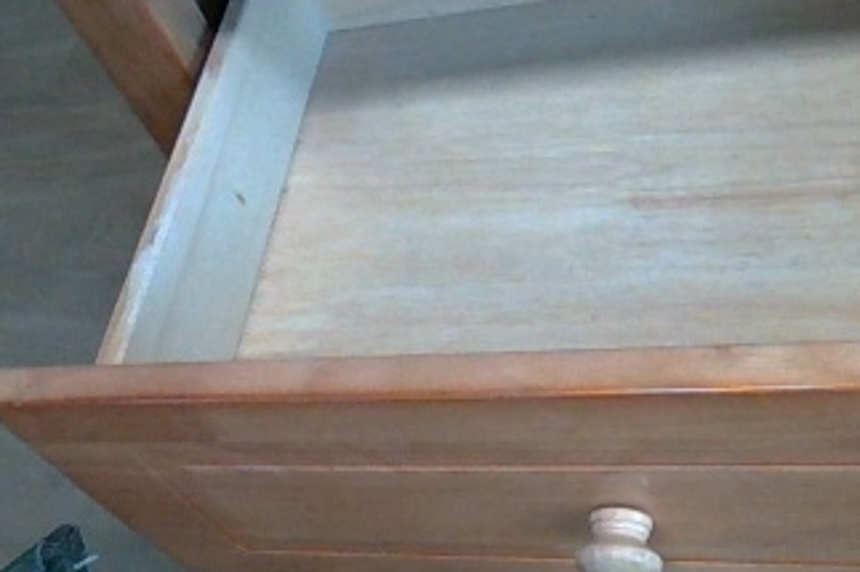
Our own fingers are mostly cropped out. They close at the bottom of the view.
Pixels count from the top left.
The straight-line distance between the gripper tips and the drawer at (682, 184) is 34.4 cm.
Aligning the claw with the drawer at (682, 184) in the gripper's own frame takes 9.6 cm right and 9.6 cm down.
